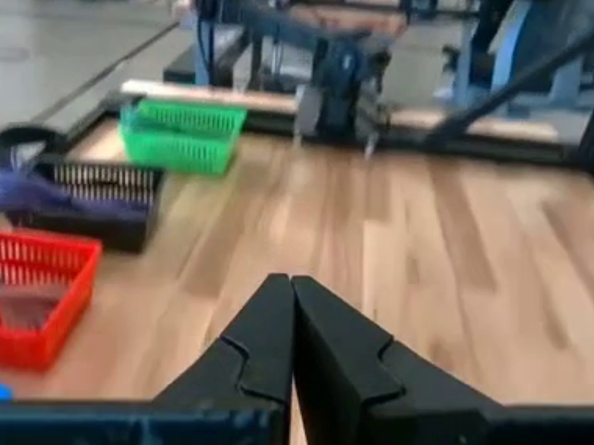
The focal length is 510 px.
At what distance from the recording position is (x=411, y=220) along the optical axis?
61.8 cm

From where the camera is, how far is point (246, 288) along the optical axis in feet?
1.591

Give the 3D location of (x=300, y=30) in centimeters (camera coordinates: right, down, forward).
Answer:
(0.4, -28.1, 74.1)

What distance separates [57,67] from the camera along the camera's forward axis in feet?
11.695

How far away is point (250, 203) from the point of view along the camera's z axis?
0.618 m

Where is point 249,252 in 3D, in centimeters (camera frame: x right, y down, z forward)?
(-5.2, 3.1, 53.4)

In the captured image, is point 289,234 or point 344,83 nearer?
point 289,234

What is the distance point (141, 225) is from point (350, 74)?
0.388 meters

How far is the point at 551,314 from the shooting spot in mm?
498

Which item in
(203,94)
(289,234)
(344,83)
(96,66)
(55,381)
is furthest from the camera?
(96,66)

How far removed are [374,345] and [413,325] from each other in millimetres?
409

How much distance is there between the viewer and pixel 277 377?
64mm

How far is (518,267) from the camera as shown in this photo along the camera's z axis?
0.557 m

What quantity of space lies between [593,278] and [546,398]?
0.198 metres

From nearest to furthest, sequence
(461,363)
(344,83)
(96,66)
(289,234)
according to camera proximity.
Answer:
(461,363) → (289,234) → (344,83) → (96,66)

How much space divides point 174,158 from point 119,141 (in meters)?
0.136

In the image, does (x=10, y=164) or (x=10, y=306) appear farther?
(x=10, y=164)

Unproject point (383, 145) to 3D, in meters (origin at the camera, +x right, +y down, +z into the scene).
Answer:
(0.128, -0.116, 0.780)

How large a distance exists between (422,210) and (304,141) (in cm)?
22.7

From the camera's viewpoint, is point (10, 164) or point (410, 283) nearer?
point (410, 283)

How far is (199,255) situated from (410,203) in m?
0.283

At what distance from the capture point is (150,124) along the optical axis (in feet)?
2.144

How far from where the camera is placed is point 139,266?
0.495 metres
